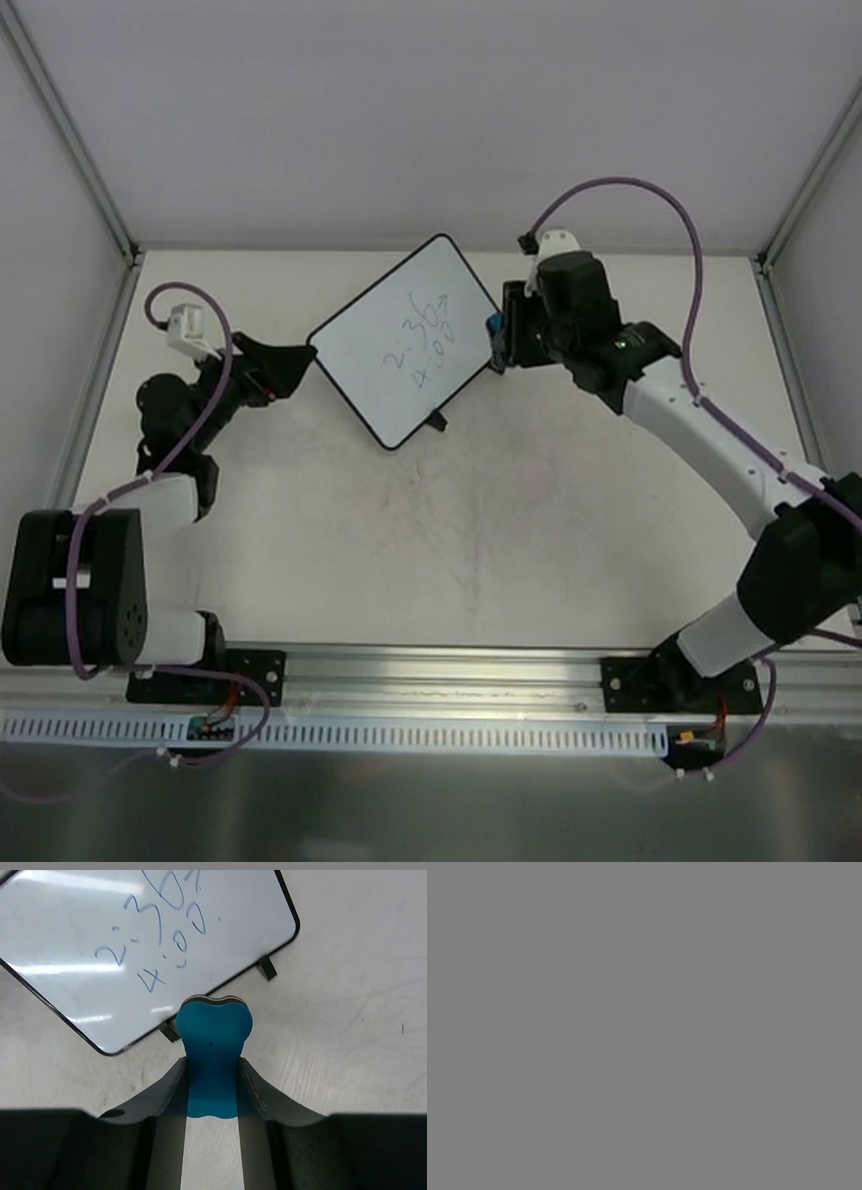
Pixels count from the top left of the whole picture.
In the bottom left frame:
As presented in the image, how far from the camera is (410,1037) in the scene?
0.305 m

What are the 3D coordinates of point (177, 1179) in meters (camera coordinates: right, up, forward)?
(-0.014, -0.055, 0.098)

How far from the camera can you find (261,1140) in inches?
2.55

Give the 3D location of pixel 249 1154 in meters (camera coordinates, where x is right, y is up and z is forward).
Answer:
(0.012, -0.041, 0.087)

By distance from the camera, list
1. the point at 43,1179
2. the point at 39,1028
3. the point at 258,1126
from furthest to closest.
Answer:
the point at 39,1028 > the point at 258,1126 > the point at 43,1179

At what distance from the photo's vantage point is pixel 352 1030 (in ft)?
1.043

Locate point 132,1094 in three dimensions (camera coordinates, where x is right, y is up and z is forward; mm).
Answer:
(-115, -87, 366)

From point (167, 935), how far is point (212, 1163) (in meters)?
0.287

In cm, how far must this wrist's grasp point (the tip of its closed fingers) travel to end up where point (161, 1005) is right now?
19.6

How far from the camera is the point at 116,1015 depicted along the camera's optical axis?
322 millimetres

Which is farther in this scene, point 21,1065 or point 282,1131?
point 21,1065

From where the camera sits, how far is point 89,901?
260 millimetres

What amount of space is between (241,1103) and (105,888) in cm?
25.9

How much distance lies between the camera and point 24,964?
0.910 ft

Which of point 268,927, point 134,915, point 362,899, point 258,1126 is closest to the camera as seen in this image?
point 258,1126

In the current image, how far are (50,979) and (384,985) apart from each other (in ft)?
1.284

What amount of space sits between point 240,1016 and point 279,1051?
21.4 centimetres

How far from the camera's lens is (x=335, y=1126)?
0.034 meters

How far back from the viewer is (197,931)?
29.3 cm

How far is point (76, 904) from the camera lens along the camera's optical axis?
0.260 m

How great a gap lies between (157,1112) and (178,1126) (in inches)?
1.09

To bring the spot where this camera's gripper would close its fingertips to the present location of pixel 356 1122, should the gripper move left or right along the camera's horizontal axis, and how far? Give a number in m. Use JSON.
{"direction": "right", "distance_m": 0.020}

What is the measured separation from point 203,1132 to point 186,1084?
247mm

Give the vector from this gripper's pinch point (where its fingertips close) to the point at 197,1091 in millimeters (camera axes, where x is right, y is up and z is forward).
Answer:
(-9, -16, 1)

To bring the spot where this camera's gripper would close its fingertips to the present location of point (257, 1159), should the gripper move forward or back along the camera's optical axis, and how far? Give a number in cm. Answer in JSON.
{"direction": "back", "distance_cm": 7.6}

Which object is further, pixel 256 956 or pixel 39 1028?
pixel 39 1028

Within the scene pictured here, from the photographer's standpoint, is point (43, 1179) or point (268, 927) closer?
point (43, 1179)
